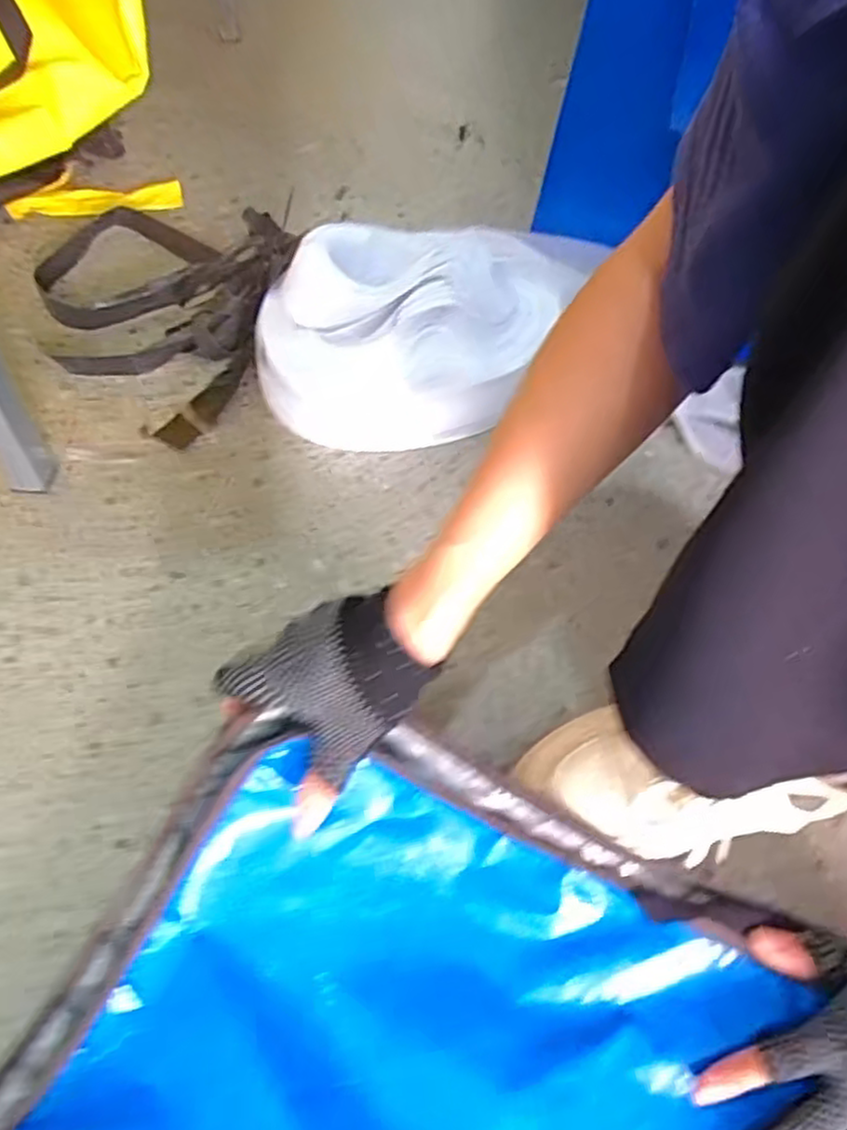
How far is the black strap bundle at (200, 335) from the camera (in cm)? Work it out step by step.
Opposite edges: (34, 272), (285, 272)
True size ≈ 24.7 cm
Apparent size = 285 - 34 = 251 px
Focal length ≈ 720 px
Depth = focal length * true size / apparent size = 720 * 24.7 / 251 = 70.9 cm
